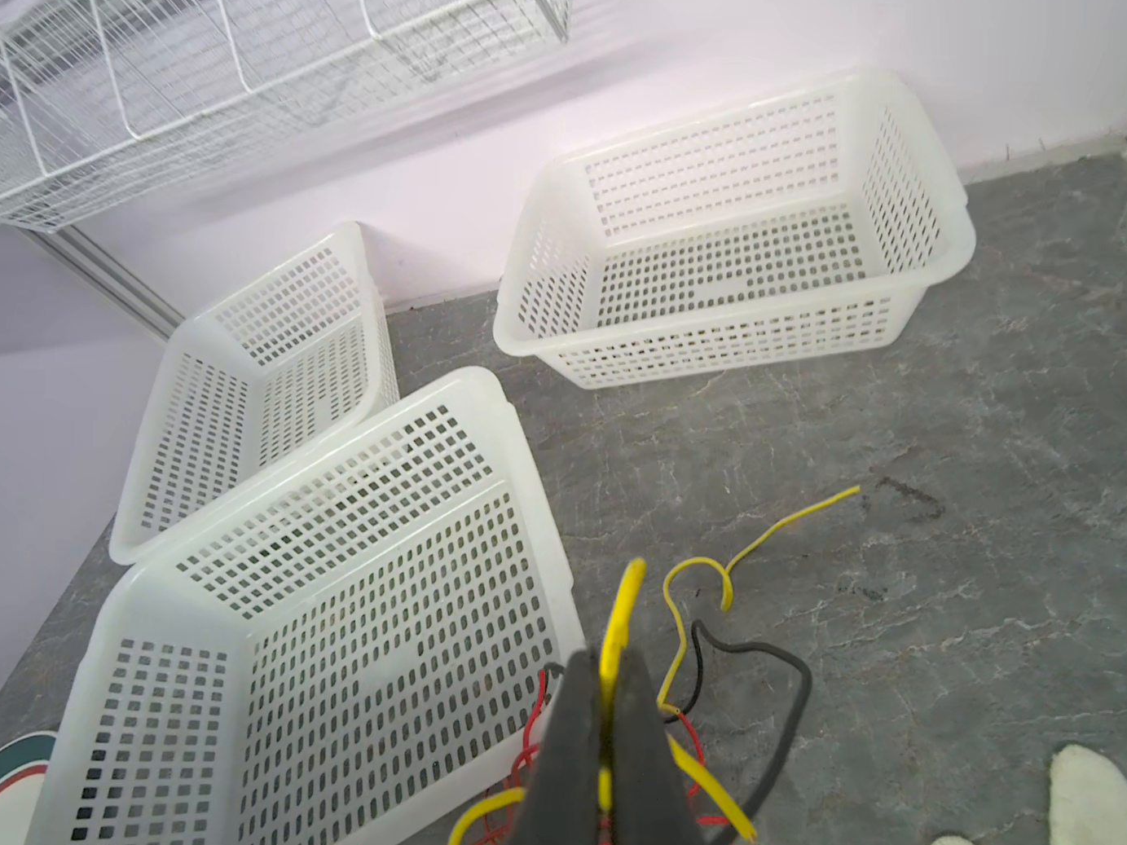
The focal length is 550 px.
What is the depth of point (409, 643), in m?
0.421
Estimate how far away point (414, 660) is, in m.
0.413
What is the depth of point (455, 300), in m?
0.690
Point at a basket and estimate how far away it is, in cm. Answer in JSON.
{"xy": [757, 233], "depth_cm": 56.1}
